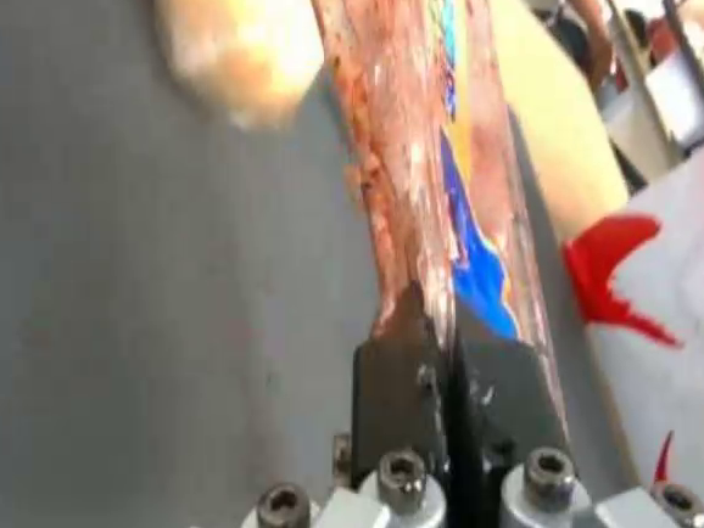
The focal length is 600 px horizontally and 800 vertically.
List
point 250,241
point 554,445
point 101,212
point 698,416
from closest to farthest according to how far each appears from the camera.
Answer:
point 554,445 < point 101,212 < point 250,241 < point 698,416

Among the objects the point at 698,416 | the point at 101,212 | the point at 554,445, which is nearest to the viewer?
the point at 554,445

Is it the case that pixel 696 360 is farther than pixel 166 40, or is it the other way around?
pixel 696 360

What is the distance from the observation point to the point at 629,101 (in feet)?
5.066

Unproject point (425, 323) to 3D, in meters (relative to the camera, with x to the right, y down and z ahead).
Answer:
(0.016, 0.009, 0.124)

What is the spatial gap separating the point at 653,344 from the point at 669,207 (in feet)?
0.275

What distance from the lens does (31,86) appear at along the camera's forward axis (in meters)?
0.211

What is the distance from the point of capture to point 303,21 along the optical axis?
26.3cm

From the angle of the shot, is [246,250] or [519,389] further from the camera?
[246,250]

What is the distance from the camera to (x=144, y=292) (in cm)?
20.5

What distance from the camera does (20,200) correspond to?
0.190 meters

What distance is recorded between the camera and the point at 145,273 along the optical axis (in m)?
0.208

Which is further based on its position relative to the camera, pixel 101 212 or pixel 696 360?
pixel 696 360

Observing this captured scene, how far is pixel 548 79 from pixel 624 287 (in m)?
0.349

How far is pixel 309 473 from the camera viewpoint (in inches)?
8.70

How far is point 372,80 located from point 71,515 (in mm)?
117

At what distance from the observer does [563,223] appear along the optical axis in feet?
1.847

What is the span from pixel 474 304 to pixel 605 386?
1.269ft

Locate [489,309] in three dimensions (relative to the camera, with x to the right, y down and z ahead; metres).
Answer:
(0.032, 0.008, 0.137)

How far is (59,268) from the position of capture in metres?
0.188

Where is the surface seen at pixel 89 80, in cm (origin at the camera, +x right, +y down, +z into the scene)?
(-9.5, -5.0, 22.6)

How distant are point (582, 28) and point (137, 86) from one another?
1.901m

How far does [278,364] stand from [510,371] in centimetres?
13.2
